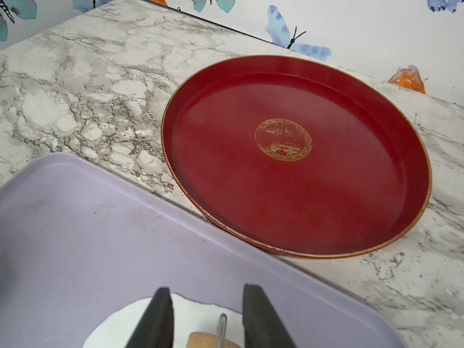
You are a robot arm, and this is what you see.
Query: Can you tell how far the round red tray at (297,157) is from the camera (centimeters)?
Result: About 31.3cm.
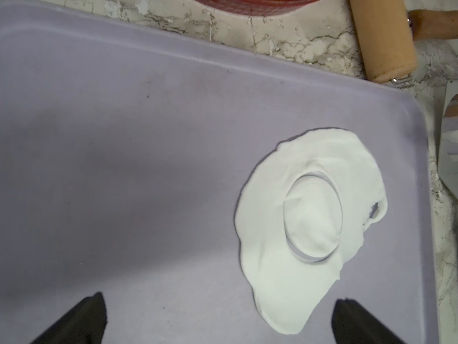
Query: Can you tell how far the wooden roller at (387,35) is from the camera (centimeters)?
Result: About 22.3cm.
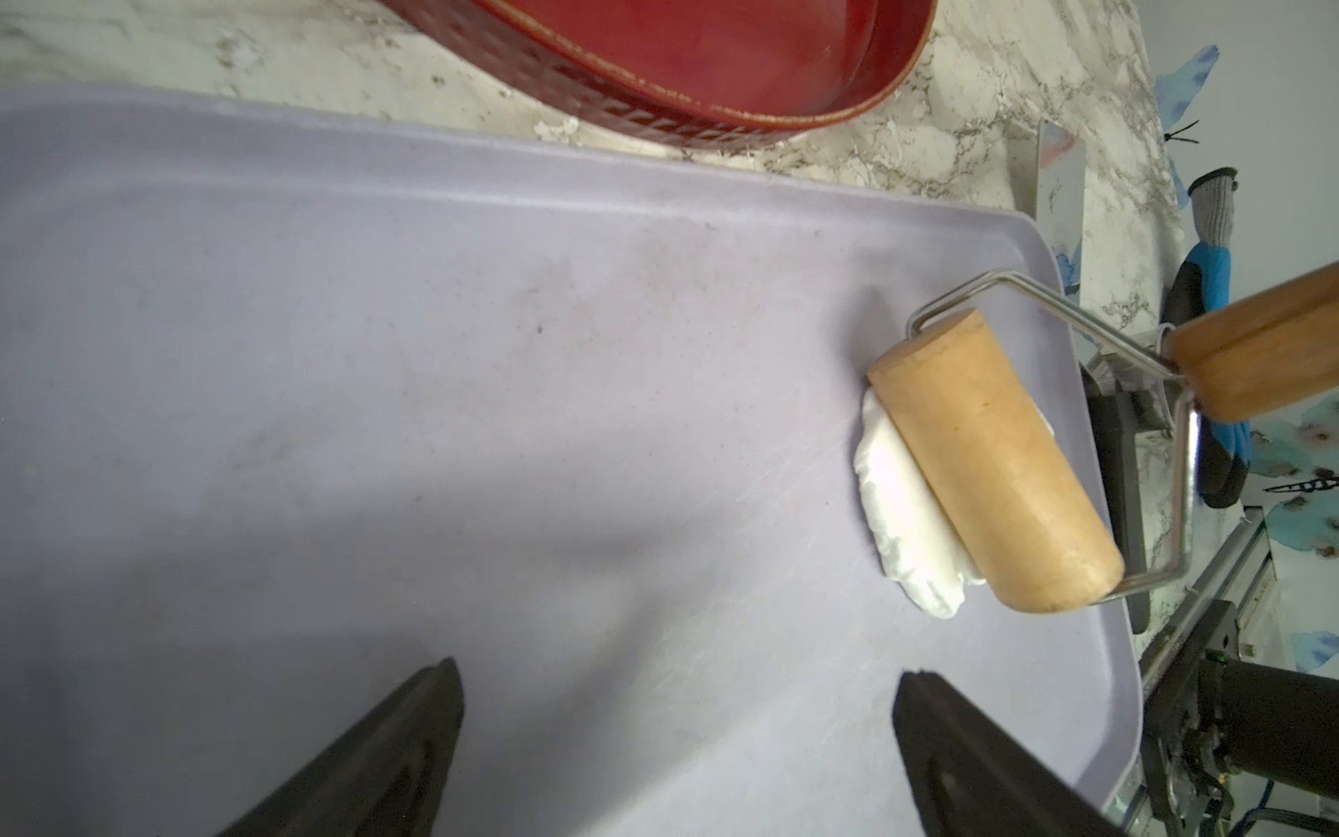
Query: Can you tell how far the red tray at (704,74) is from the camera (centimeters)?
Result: About 15.6cm.
